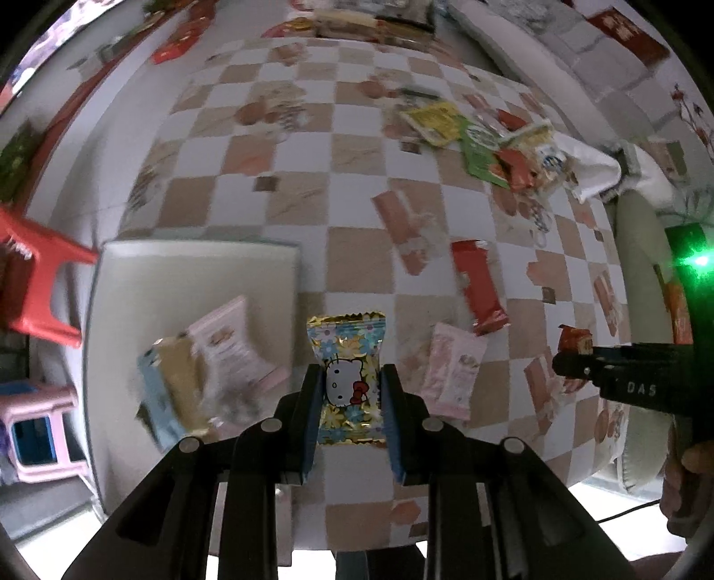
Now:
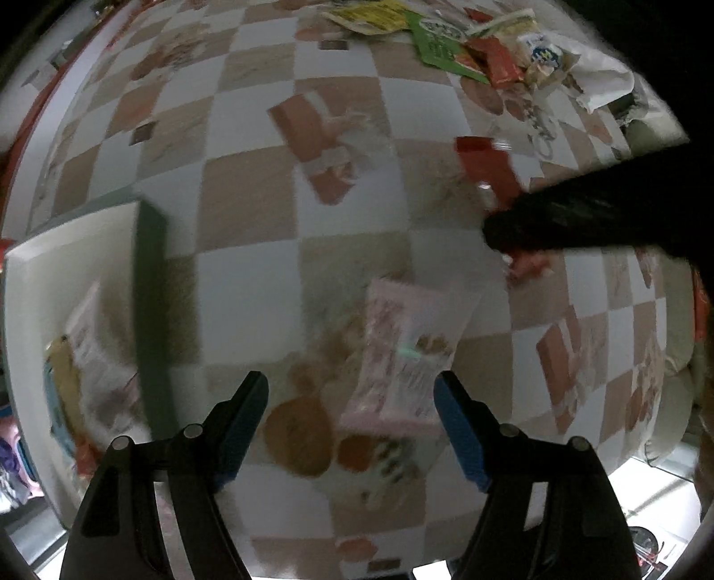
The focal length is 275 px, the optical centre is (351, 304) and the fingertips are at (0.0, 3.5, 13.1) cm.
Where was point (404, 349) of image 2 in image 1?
[453, 361]
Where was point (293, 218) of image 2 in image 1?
[391, 280]
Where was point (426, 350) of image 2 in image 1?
[465, 363]
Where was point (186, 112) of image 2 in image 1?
[305, 179]
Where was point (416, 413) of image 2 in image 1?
[458, 401]
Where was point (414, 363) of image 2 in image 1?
[458, 370]
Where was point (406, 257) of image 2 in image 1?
[454, 311]
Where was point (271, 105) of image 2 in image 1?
[373, 195]
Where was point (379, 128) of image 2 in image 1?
[441, 226]
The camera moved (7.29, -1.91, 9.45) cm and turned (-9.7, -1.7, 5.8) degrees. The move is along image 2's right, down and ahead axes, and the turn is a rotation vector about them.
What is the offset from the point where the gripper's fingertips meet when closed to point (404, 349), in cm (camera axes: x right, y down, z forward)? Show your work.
Same point in image 1: (453, 361)
Lens distortion: too large to triangulate
Depth ≈ 13.2 cm
Right of the camera = (x − centre x) × depth / focal length = (404 − 351) × 13.2 / 275 = 2.5 cm
Down from the camera = (y − centre y) × depth / focal length = (349 − 304) × 13.2 / 275 = 2.2 cm
Offset = (right, down, depth) − fingertips = (2.5, 2.2, 13.2) − (0.0, 3.5, 13.1) = (2.5, -1.3, 0.1) cm
Would closing now pinch that exact spot? maybe
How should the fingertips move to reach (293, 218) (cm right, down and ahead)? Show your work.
Same point in image 1: (391, 280)
Lens distortion: small
Corrected for the turn = (391, 280) rotated by (9.7, 1.7, -5.8) degrees = (396, 227)
Parallax in x = 396 − 293 = 103 px
Pixels from centre = 396 − 351 = 45 px
Depth = (focal length × move right − pixels from centre × move ahead) / parallax = (275 × 7.29 − 45 × 9.45) / 103 = (2004.75 − 425.25) / 103 = 1579.5 / 103 = 15.3 cm
Right of the camera ≈ -3.4 cm
Down from the camera ≈ -5.0 cm
Offset = (right, down, depth) − fingertips = (-3.4, -5.0, 15.3) − (0.0, 3.5, 13.1) = (-3.4, -8.5, 2.2) cm
Would closing now pinch that exact spot? no
